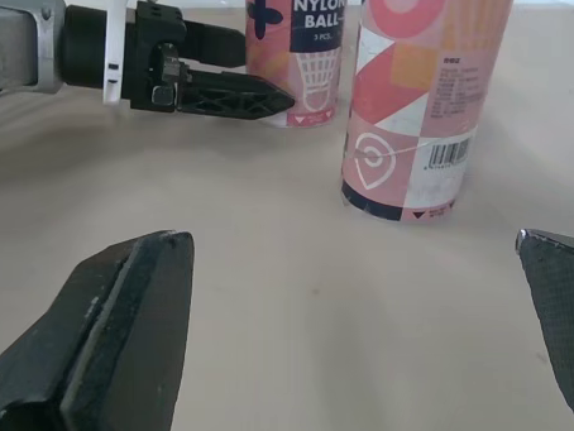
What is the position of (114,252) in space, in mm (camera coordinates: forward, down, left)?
(80, 6, 27)

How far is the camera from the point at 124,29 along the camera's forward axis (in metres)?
0.279

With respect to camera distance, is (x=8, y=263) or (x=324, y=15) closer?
(x=8, y=263)

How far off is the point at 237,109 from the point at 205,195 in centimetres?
7.3

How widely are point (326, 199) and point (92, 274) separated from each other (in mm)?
201

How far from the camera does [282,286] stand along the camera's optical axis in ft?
0.707

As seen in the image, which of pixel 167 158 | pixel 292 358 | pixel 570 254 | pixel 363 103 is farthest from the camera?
pixel 167 158

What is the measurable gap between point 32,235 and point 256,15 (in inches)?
6.97

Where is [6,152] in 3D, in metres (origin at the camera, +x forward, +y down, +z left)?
(0.292, -0.037, 0.162)

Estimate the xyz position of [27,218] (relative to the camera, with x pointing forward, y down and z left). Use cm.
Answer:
(24.6, 0.1, 12.6)

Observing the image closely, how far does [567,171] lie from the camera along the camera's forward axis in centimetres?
30.5

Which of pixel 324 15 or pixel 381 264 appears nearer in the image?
pixel 381 264

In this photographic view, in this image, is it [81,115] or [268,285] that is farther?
[81,115]

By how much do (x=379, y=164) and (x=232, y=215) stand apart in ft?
0.256

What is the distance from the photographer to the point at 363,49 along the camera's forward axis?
0.226m

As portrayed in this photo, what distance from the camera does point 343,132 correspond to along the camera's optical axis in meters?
0.326

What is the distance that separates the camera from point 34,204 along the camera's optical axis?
25.6 cm

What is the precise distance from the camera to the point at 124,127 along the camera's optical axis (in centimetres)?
31.9

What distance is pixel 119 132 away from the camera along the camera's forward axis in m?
0.315

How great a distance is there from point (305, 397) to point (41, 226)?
15.2 centimetres

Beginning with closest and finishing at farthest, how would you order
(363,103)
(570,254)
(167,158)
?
1. (570,254)
2. (363,103)
3. (167,158)

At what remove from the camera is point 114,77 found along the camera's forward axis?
0.286 m

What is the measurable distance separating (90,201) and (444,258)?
7.04 inches
